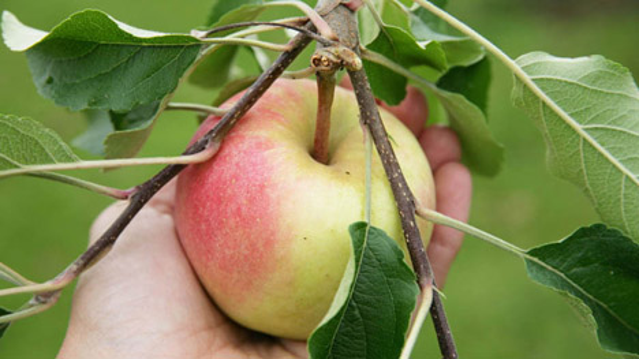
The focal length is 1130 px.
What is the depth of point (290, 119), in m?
0.345
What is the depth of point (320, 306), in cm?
32.6
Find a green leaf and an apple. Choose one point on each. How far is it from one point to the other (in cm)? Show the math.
Green leaf: pixel (471, 133), depth ≈ 38.4 cm
Apple: pixel (287, 208), depth ≈ 31.8 cm
Gap across the image ≈ 6.5 cm
Depth gap = 38.4 − 31.8 = 6.6 cm
Straight-line distance = √(gap across the image² + depth gap²) = √(6.5² + 6.6²) = 9.3 cm
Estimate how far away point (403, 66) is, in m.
0.362
